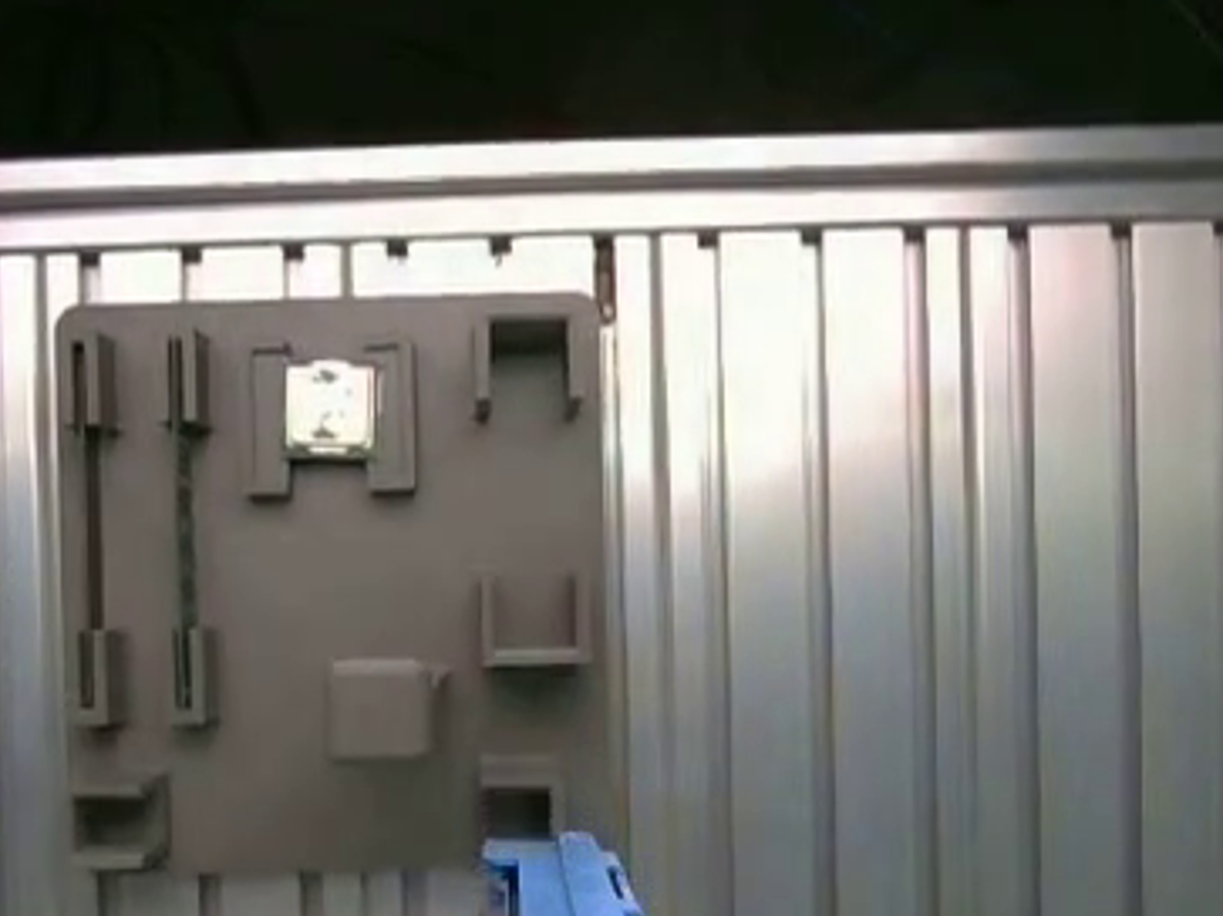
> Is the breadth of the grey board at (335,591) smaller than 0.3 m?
Yes.
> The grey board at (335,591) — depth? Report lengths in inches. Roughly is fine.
20
